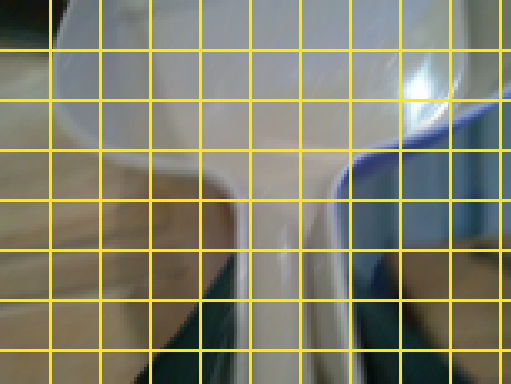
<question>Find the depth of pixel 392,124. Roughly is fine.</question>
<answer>16 cm.</answer>
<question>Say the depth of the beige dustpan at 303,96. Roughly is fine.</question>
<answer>18 cm.</answer>
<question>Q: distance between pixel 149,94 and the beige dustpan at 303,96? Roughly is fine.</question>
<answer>10 cm.</answer>
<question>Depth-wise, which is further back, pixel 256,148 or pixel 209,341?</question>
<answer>Pixel 256,148.</answer>
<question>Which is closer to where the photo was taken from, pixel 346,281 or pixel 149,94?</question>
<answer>Pixel 346,281.</answer>
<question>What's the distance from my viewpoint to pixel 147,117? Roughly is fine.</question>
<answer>19 cm.</answer>
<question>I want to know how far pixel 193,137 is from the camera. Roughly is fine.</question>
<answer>19 cm.</answer>
